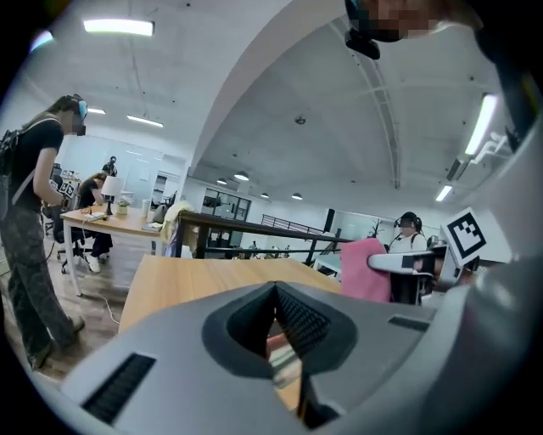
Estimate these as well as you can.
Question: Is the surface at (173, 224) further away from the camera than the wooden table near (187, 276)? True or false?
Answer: true

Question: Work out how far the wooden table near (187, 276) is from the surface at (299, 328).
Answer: 0.62 metres

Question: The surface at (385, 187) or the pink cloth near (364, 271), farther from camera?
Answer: the surface at (385, 187)

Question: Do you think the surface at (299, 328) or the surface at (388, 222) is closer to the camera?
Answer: the surface at (299, 328)

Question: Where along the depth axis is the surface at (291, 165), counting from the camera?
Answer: 4.63 metres

